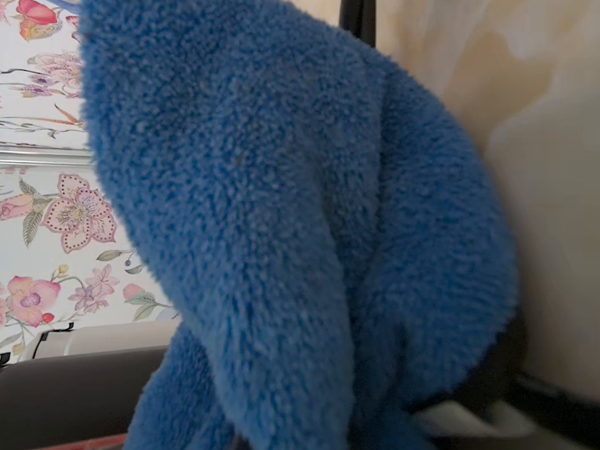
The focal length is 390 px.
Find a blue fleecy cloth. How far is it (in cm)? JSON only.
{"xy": [263, 207], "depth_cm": 6.9}
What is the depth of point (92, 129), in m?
0.072
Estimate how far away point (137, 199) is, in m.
0.072
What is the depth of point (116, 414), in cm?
24.5
